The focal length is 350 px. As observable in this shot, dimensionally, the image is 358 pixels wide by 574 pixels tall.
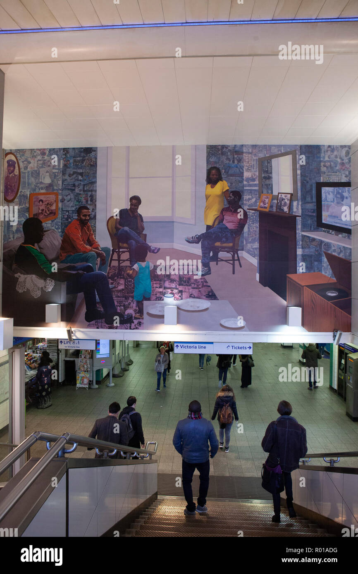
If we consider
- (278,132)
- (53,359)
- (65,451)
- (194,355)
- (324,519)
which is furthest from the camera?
(194,355)

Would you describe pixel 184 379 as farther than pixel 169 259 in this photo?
Yes

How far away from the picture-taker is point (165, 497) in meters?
5.60

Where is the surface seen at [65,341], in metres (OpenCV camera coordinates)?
(-2.33, 1.12, 7.26)

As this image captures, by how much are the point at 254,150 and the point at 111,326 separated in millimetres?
4507

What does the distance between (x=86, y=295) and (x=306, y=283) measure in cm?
437

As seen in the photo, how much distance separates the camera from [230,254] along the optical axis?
6.95 m

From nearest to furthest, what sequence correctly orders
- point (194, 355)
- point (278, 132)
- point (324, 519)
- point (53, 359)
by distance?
point (324, 519), point (278, 132), point (53, 359), point (194, 355)

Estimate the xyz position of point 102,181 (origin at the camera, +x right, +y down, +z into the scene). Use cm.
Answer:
(-154, -214, 714)

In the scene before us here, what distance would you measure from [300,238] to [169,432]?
487 cm

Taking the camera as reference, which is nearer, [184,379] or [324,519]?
[324,519]

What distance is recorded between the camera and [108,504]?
301 centimetres

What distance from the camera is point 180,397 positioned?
9672 mm

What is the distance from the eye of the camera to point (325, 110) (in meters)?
6.05

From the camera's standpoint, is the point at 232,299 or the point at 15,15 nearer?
the point at 15,15

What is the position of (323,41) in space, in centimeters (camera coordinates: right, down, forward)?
(193, -329, 473)

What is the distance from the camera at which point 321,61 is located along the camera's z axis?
4969 mm

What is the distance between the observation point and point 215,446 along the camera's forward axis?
408 centimetres

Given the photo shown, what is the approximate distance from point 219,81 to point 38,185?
4.05 m

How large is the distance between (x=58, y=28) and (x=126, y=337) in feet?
16.9

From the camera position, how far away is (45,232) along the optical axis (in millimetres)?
7188

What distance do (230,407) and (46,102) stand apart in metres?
6.26

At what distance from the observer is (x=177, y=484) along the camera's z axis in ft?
18.9
